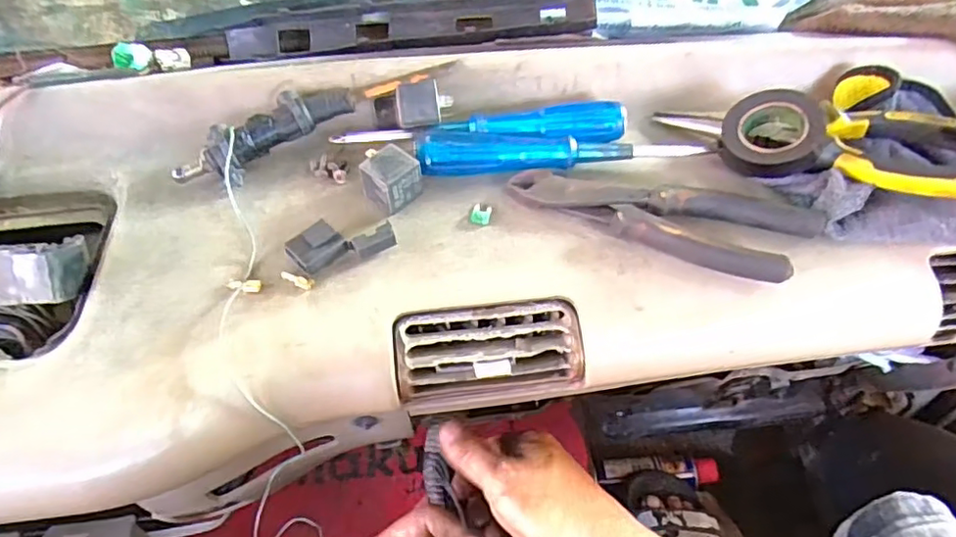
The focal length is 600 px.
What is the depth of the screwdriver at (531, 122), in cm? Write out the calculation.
Opposite edges: (330, 137), (623, 135)
Physical size parallel to the image plane ≈ 20.4 cm
Apparent size = √((623 - 330)² + (137 - 135)²) = 293 px
Distance from the camera = focal length × physical size / apparent size = 600 × 20.4 / 293 = 41.8 cm
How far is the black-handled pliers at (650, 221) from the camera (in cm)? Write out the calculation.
Opposite edges: (512, 178), (820, 236)
Physical size parallel to the image plane ≈ 19.0 cm
Apparent size = √((820 - 512)² + (236 - 178)²) = 313 px
Distance from the camera = focal length × physical size / apparent size = 600 × 19.0 / 313 = 36.4 cm
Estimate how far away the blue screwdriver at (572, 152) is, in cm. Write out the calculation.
Opposite edges: (415, 152), (713, 152)
Physical size parallel to the image plane ≈ 19.9 cm
Apparent size = 713 - 415 = 298 px
Distance from the camera = focal length × physical size / apparent size = 600 × 19.9 / 298 = 40.1 cm
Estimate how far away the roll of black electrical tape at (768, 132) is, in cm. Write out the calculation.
Opposite edges: (719, 141), (831, 141)
Physical size parallel to the image plane ≈ 7.2 cm
Apparent size = 831 - 719 = 112 px
Distance from the camera = focal length × physical size / apparent size = 600 × 7.2 / 112 = 38.6 cm
